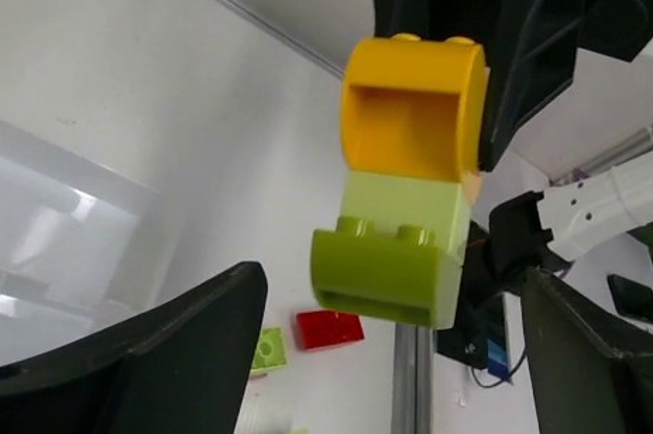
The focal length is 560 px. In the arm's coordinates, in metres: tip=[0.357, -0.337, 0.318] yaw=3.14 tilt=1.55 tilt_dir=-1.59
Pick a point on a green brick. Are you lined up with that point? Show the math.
Green brick: pixel (381, 275)
Spot straight below the gripper: (386, 278)
Gap right in the picture ≈ -0.010 m
Gap up in the picture ≈ -0.009 m
Picture right, in the arm's axes = (cos(yaw), sin(yaw)) = (cos(3.14), sin(3.14)) = (-1.000, 0.002)
Picture up, in the arm's axes = (-sin(yaw), cos(yaw)) = (-0.002, -1.000)
Move = gap right · picture right + gap up · picture up = -0.010 · (-1.000, 0.002) + (-0.009) · (-0.002, -1.000) = (0.010, 0.009) m
Goal = tip + move = (0.357, -0.337) + (0.010, 0.009) = (0.367, -0.328) m
Length of the move = √(0.010² + 0.009²) = 0.013 m
Lined up (within 0.02 m)? 0.013 < 0.02, so yes
